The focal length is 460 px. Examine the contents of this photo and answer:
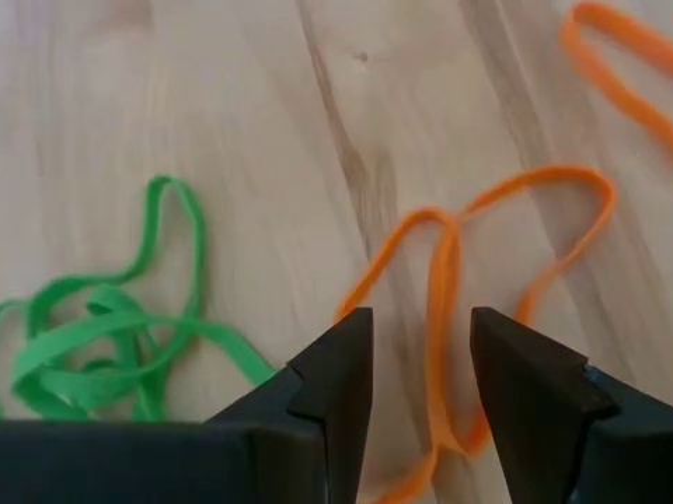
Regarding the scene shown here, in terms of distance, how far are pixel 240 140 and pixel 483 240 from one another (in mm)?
77

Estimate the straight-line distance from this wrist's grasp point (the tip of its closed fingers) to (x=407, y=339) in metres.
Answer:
0.009

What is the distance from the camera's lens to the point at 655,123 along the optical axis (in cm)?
11.0

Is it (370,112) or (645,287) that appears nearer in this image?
(645,287)

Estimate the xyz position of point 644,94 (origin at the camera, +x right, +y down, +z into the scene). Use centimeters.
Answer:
(8.3, -4.2, 11.4)

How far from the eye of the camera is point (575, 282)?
109mm

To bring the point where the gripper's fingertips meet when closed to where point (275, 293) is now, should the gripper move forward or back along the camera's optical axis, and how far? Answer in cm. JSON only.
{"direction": "forward", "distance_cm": 1.9}

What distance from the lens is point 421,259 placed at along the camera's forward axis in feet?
0.39

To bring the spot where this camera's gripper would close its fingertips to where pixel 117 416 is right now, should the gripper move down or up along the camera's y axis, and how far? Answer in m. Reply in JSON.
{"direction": "down", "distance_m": 0.024}

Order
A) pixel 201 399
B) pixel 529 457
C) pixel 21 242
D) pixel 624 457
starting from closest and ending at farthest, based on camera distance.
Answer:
1. pixel 624 457
2. pixel 529 457
3. pixel 201 399
4. pixel 21 242

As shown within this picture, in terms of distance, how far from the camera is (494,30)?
0.417 ft

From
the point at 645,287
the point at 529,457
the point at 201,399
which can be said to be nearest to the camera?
the point at 529,457

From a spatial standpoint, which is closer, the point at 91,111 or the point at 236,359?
the point at 236,359

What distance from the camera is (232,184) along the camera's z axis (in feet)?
0.45

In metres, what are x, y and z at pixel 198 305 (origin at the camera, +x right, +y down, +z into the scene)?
(-0.038, 0.015, 0.131)

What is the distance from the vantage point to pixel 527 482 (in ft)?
0.24

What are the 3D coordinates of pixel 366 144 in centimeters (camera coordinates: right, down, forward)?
(0.9, -3.0, 12.9)

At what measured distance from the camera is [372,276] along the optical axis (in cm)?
12.0

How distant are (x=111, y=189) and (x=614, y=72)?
5.91 inches

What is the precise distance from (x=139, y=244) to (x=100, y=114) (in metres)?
0.05

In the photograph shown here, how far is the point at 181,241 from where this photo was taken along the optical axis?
137 mm

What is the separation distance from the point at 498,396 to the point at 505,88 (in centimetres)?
8.5

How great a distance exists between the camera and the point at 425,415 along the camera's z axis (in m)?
0.11

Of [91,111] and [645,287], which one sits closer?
[645,287]

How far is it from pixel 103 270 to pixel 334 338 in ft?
0.29

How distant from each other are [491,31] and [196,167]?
0.10 meters

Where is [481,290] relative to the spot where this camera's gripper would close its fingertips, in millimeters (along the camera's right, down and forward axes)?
(16, -10, 6)
